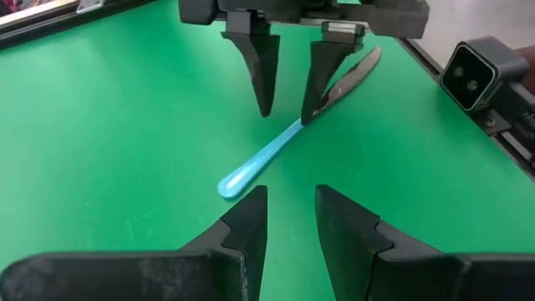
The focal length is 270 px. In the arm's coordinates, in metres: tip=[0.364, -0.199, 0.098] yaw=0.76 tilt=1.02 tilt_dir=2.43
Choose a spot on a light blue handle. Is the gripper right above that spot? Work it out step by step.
Light blue handle: at (267, 159)
Going straight down, the gripper lands at: (310, 269)
Gap right in the picture ≈ -0.029 m
Gap up in the picture ≈ 0.095 m
Picture right, in the arm's axes = (cos(yaw), sin(yaw)) = (cos(0.76), sin(0.76)) = (0.725, 0.689)
Picture up, in the arm's axes = (-sin(yaw), cos(yaw)) = (-0.689, 0.725)
Move = gap right × picture right + gap up × picture up = -0.029 × (0.725, 0.689) + 0.095 × (-0.689, 0.725) = (-0.086, 0.049) m
Target = tip + move = (0.364, -0.199) + (-0.086, 0.049) = (0.278, -0.150) m
Distance to move = √((-0.086)² + 0.049²) = 0.099 m
Lined up (within 0.02 m)? 0.099 ≥ 0.02, so no
